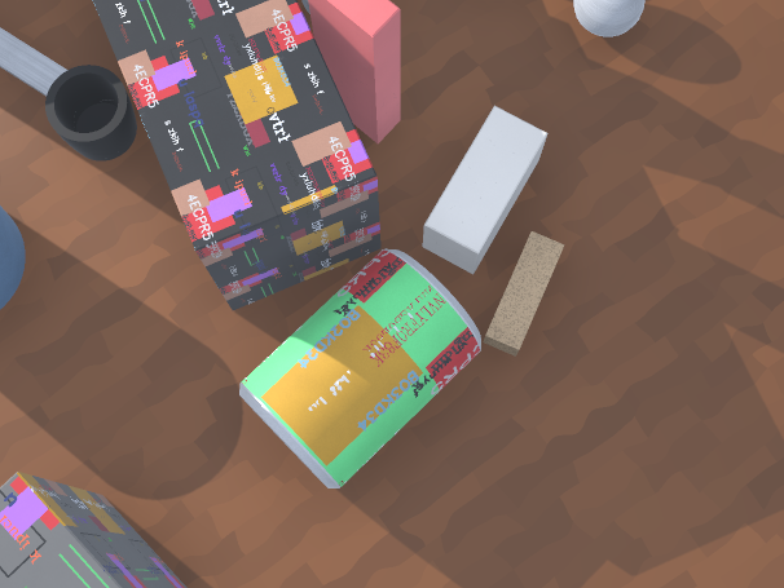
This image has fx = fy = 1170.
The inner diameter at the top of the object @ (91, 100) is 4 cm.
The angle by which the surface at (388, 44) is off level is 90 deg.
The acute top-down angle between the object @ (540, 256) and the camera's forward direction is 25 deg.
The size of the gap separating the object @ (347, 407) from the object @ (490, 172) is 2 cm.
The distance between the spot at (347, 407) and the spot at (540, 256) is 15 cm.
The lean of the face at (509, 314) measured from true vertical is 90 deg.
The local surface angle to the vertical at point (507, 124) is 90 deg.
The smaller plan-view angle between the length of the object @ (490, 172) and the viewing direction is 31 deg.
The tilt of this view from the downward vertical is 14 deg.
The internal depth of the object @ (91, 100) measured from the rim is 4 cm.
